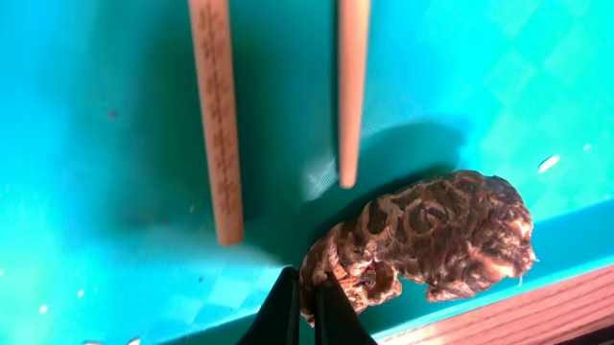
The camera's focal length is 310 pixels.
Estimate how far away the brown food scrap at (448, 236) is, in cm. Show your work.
True span ≈ 6.1 cm
Endpoints: (302, 261), (532, 222)
Apparent span = sqrt((532 - 302)^2 + (261 - 222)^2) = 233 px
Distance from the camera = focal length * true span / apparent span = 310 * 6.1 / 233 = 8.1 cm
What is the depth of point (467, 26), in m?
0.074
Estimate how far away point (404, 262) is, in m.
0.081
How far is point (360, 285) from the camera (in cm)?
9.5
